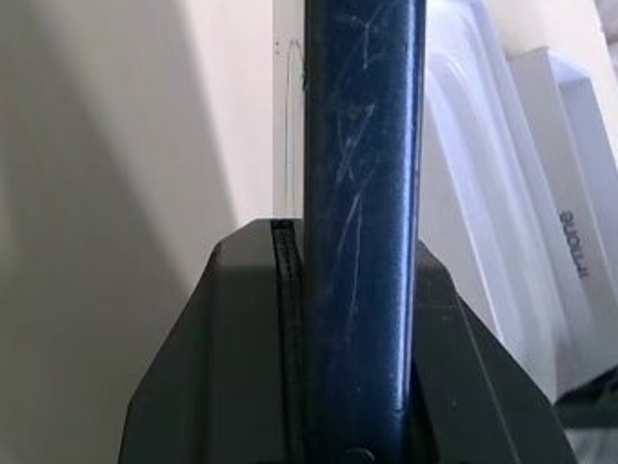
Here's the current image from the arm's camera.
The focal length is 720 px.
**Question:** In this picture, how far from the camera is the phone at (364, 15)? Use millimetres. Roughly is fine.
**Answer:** 58 mm

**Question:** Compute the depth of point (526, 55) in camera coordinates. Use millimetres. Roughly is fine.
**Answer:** 317 mm

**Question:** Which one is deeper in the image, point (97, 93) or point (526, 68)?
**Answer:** Point (526, 68)

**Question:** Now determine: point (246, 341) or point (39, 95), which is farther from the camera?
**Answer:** Point (39, 95)

